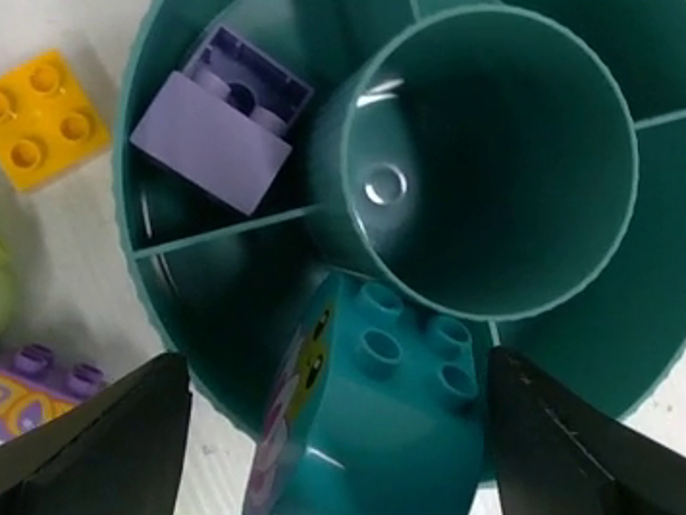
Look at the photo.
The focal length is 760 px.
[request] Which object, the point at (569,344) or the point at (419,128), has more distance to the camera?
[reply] The point at (419,128).
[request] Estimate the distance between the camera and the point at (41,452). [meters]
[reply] 0.095 metres.
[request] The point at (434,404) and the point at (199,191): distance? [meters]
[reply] 0.080 metres.
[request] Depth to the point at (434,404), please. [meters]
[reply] 0.136 metres.
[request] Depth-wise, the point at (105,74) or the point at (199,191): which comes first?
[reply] The point at (199,191).
